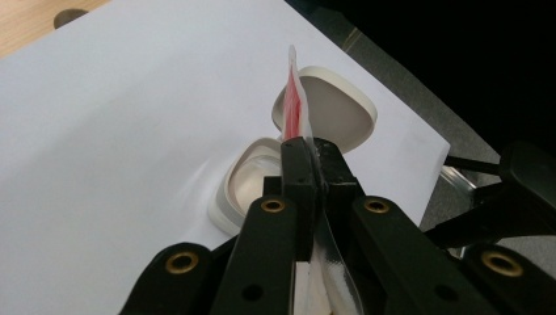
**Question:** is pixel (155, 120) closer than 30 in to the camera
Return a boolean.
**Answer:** True

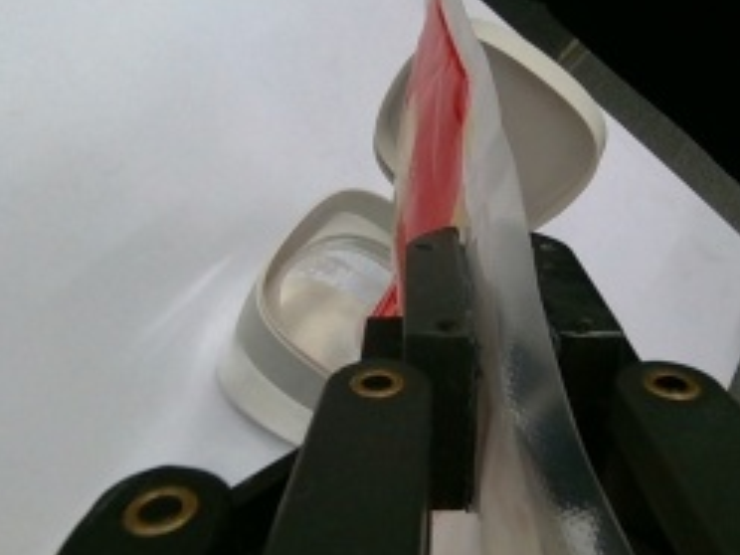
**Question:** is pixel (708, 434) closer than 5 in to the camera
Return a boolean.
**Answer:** True

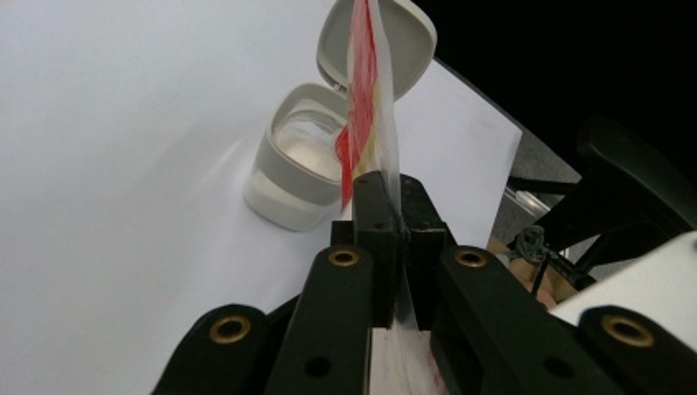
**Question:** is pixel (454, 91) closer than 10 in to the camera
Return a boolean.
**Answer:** False

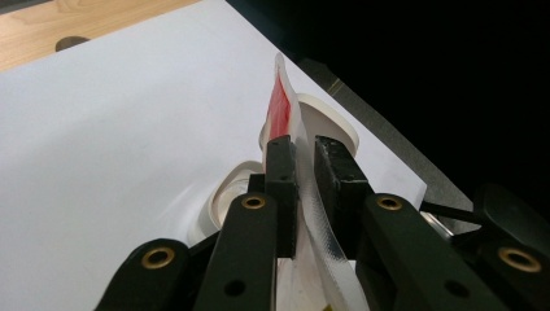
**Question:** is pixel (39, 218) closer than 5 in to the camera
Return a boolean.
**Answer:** False

